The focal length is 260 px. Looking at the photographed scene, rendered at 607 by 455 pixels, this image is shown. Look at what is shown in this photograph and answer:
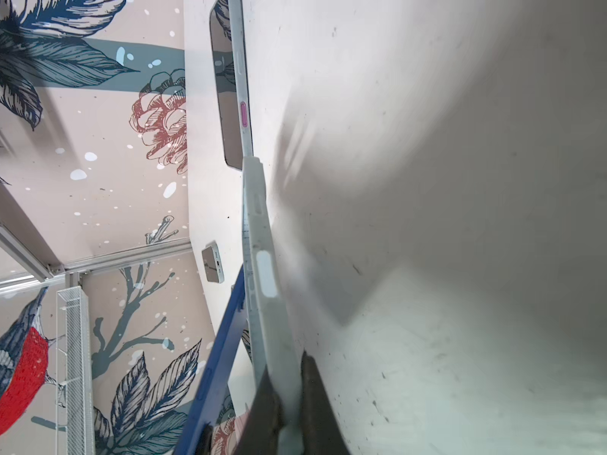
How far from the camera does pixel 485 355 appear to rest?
10.2 cm

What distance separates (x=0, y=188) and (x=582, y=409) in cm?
85.4

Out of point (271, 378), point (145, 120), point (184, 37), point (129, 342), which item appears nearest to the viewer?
point (271, 378)

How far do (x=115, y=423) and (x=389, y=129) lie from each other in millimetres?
914

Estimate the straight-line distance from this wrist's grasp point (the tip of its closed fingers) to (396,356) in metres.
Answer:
0.07

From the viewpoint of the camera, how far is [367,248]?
0.477 ft

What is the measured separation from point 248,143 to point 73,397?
30.89 inches

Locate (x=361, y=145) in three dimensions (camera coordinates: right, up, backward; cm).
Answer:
(3.0, 4.0, -13.5)

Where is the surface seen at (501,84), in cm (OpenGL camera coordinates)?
(6.0, 4.1, -8.1)

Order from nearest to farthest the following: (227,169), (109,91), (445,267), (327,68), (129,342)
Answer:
(445,267) → (327,68) → (227,169) → (109,91) → (129,342)

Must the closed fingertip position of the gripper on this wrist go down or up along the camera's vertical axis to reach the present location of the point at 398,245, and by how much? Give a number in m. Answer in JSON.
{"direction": "up", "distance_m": 0.041}

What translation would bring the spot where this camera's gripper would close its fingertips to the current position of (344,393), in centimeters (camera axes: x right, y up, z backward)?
(3.4, -6.5, -9.8)

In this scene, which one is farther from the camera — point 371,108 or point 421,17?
point 371,108

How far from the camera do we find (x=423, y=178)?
110 millimetres

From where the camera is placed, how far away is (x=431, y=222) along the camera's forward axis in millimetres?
110

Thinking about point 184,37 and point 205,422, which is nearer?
point 205,422

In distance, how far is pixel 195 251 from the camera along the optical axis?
2.726 ft

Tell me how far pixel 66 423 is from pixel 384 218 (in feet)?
2.86

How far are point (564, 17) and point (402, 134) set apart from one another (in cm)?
5.3

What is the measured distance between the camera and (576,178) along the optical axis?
7.3cm

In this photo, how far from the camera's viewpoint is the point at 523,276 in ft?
0.28

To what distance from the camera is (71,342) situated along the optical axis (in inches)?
25.51

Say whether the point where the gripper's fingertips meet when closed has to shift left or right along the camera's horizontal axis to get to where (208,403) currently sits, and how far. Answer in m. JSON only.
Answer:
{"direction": "left", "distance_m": 0.057}

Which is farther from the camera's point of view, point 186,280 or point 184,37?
point 186,280

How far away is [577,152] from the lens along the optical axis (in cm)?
7.1

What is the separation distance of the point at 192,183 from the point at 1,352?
65.6cm

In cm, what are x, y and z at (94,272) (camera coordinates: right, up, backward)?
(-68.1, -13.6, -79.5)
